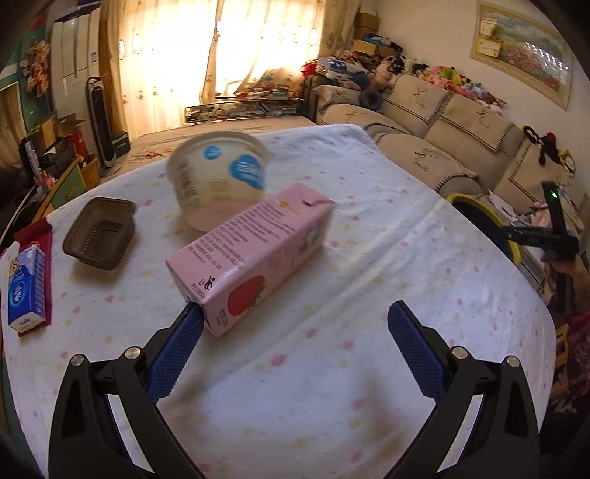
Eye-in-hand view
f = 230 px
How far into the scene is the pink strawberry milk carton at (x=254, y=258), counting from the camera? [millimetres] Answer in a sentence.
The pink strawberry milk carton at (x=254, y=258) sits about 121 millimeters away.
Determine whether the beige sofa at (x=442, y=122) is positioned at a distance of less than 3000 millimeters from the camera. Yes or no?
Yes
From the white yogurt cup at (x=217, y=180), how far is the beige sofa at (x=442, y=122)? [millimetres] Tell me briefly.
roughly 1961 millimeters
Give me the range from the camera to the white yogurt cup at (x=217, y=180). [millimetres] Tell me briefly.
Estimated at 145 millimeters.
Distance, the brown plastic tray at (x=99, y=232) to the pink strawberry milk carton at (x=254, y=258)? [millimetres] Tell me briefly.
Roughly 185 millimeters.
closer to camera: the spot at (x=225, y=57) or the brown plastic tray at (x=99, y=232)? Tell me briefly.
The brown plastic tray at (x=99, y=232), it seems.
